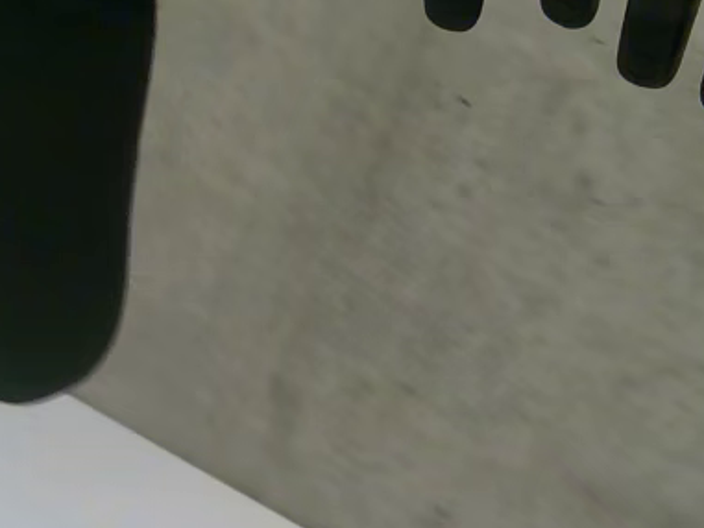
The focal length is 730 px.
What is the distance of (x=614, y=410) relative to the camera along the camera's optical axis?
603mm

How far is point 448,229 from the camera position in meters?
0.648

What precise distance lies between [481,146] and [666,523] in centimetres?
36.2

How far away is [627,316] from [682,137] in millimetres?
156

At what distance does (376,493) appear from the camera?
675 mm

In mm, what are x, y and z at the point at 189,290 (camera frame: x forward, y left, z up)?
(734, 158, -27)

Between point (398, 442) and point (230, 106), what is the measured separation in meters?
0.356

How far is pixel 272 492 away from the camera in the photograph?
2.324ft

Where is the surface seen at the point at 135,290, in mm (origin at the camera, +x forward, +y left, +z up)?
(756, 215, -27)

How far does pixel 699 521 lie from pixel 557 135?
1.148 feet

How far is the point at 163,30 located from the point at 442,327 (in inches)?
15.77

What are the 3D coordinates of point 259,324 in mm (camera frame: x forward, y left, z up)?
(710, 87, -58)

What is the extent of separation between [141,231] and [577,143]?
0.432m

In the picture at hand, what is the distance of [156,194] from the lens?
0.744 m

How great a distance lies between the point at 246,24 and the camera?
70.8 centimetres

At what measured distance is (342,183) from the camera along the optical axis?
26.77 inches

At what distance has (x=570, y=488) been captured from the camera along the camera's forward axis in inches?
24.29

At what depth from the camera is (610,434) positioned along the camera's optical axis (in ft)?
1.984
